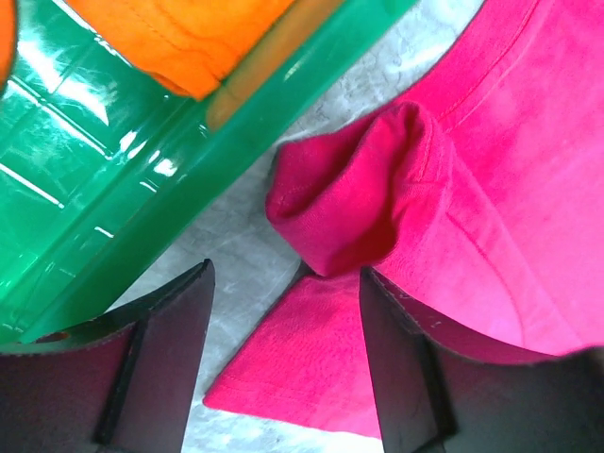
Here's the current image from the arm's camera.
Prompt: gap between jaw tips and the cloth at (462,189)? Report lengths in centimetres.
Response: Roughly 10.0cm.

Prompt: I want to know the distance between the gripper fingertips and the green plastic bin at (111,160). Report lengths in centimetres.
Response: Roughly 7.7cm.

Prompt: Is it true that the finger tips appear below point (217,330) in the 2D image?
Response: No.

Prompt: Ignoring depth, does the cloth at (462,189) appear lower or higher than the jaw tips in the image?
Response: Higher.

